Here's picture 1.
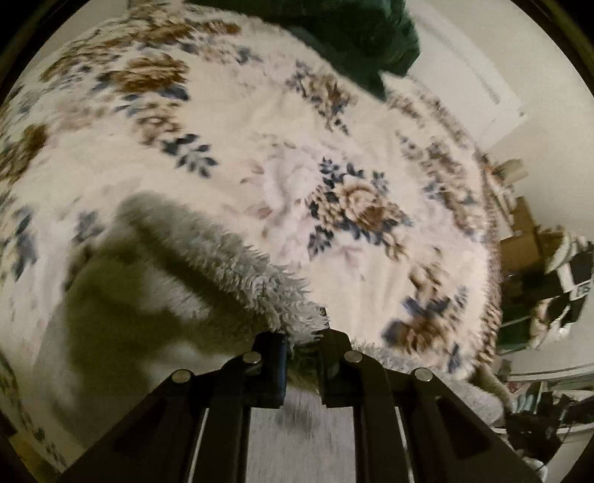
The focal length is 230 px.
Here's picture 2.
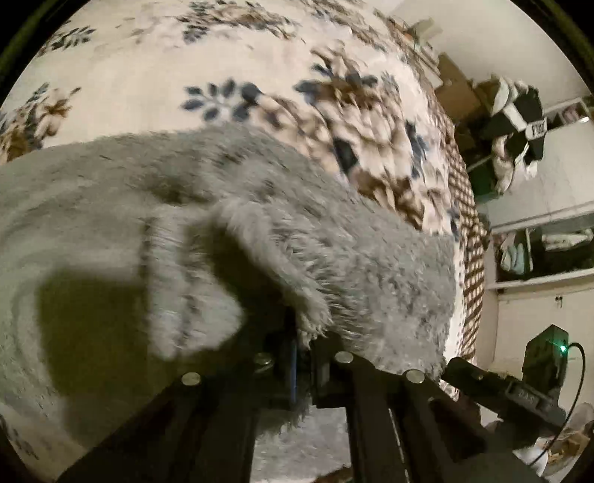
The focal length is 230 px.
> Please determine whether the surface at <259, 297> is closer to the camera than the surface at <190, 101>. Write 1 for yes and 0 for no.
1
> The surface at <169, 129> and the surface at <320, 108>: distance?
Around 17.6 centimeters
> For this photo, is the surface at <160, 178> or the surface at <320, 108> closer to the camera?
The surface at <160, 178>
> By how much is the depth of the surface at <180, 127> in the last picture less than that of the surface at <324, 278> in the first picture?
15.1 centimeters
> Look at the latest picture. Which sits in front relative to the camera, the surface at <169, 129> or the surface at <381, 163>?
The surface at <169, 129>
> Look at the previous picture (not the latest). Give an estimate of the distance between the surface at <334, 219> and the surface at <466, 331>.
Around 46.3 centimeters
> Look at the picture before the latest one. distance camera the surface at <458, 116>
Around 95.2 centimeters
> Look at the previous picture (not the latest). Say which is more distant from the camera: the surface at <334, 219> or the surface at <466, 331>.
The surface at <466, 331>
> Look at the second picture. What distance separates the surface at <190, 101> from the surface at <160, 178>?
Around 11.1 centimeters
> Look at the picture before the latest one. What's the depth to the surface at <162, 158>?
Around 28.7 centimeters
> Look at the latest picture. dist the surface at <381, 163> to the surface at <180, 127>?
Around 23.7 centimeters
